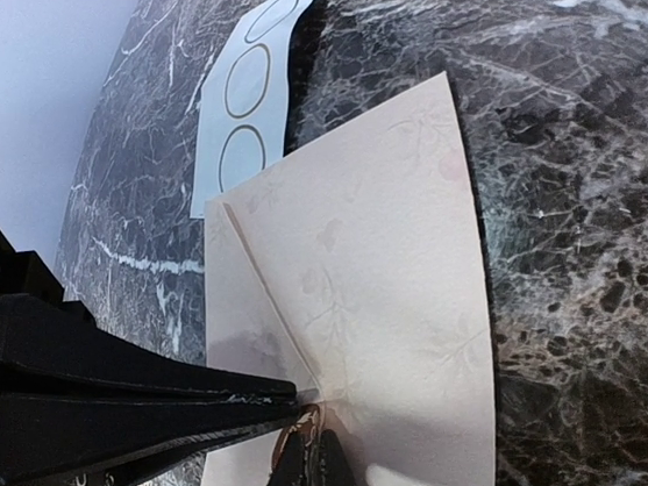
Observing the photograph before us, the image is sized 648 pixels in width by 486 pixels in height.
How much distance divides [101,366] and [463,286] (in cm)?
8.3

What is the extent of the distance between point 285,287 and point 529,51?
9.5cm

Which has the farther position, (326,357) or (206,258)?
(206,258)

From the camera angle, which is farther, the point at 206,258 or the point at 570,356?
the point at 206,258

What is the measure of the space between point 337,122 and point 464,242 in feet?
0.19

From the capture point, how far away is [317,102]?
0.13 m

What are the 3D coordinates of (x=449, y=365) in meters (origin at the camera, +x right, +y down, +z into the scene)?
(0.027, 0.026, 0.080)

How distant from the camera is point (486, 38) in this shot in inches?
3.39

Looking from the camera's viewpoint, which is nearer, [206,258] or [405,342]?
[405,342]

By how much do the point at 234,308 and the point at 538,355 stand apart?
10.3 centimetres

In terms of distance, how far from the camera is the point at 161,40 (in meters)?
0.30

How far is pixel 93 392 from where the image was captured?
81mm

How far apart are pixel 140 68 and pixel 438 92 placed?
34.5 centimetres

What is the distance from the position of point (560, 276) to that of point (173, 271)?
0.542ft

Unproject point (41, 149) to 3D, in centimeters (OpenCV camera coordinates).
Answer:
(-42.9, -14.4, 49.0)

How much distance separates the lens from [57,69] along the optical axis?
475 millimetres

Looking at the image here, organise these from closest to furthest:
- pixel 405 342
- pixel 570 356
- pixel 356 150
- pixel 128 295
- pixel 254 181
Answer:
pixel 570 356 → pixel 405 342 → pixel 356 150 → pixel 254 181 → pixel 128 295

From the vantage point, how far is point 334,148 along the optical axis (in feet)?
0.39

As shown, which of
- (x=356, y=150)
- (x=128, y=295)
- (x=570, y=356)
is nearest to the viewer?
(x=570, y=356)

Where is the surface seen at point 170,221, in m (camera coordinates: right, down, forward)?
(-0.079, -0.011, 0.196)

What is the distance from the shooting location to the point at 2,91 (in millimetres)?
431

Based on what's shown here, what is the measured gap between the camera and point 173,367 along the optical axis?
0.09 m

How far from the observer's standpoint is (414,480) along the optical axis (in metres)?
0.08
